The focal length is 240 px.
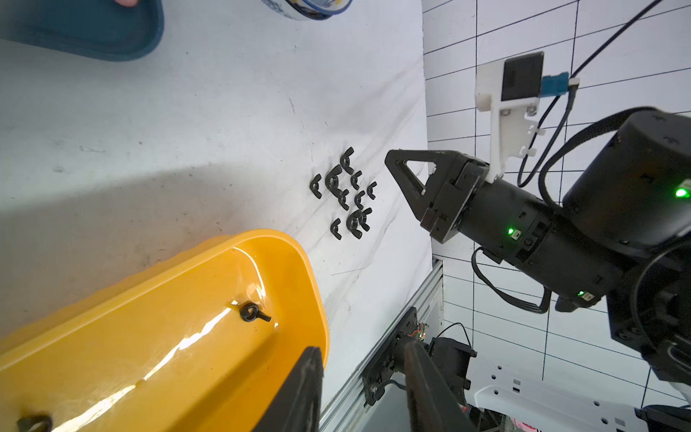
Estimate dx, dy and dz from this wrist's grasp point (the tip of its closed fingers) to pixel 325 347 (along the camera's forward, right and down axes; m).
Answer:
(0.129, -0.026, 0.064)

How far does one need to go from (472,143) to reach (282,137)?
0.451 m

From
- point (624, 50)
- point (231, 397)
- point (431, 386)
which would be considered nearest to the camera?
point (431, 386)

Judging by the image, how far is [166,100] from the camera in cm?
17.7

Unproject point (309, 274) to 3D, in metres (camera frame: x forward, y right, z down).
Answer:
(0.205, -0.037, 0.047)

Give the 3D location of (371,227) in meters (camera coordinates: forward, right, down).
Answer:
(0.412, 0.031, 0.020)

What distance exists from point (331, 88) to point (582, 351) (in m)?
0.748

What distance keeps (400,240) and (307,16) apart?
1.276ft

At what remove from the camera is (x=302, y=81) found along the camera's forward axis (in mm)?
274

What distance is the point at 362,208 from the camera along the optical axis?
15.28 inches

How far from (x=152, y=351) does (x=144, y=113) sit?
160 millimetres

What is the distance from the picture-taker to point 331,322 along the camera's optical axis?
347 mm

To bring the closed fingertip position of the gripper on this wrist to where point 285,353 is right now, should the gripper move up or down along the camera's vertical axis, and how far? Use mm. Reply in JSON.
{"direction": "down", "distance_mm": 79}

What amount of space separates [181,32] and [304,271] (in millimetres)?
195

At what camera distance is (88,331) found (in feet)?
0.496

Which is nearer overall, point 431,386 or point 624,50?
point 431,386

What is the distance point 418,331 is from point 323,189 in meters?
0.430

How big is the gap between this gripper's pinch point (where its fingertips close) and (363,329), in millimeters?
352

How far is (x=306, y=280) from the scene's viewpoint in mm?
209

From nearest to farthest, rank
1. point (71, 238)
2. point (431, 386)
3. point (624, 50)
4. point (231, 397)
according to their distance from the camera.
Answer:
point (431, 386) → point (71, 238) → point (231, 397) → point (624, 50)

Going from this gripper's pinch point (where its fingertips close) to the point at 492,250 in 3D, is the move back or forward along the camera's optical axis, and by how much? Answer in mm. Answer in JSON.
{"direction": "forward", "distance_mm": 98}

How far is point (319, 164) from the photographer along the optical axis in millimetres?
308

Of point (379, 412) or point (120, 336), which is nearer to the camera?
point (120, 336)

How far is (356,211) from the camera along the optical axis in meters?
0.360

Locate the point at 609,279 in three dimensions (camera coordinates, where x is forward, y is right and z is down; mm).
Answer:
(154, 164, 39)

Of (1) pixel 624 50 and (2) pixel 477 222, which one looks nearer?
(2) pixel 477 222

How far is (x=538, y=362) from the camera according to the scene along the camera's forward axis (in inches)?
24.53
